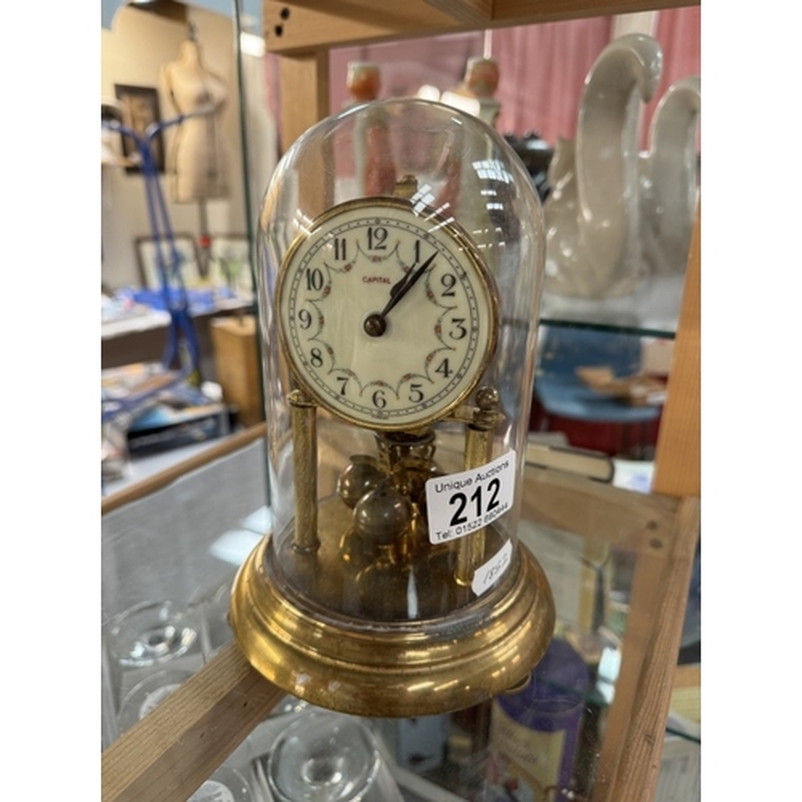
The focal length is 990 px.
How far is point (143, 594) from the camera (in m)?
0.56
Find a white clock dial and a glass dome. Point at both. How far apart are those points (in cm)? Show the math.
White clock dial: pixel (387, 313), depth ≈ 46.3 cm
Glass dome: pixel (395, 408), depth ≈ 46.9 cm
Difference in the image plane ≈ 4.4 cm
Depth difference = 46.9 - 46.3 = 0.6 cm
Total distance = √(difference in the image plane² + depth difference²) = √(4.4² + 0.6²) = 4.4 cm
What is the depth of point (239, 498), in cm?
64.1
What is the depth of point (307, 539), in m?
0.50
